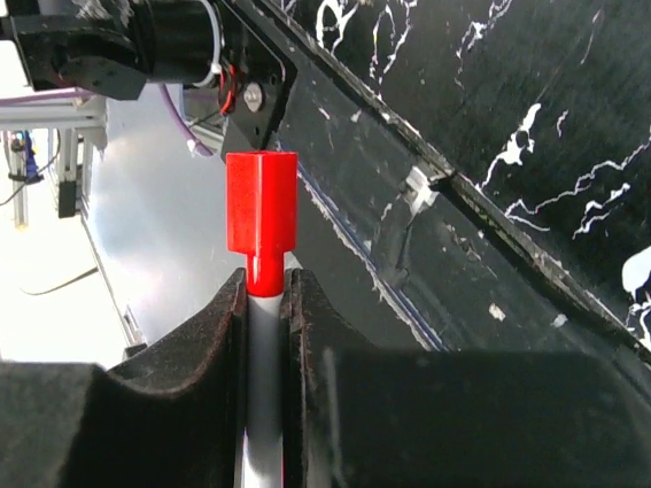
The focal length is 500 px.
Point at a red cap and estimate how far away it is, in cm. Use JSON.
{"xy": [262, 172], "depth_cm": 10.3}
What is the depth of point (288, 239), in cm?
10.8
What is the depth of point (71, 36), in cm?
28.4
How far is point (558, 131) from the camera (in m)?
0.188
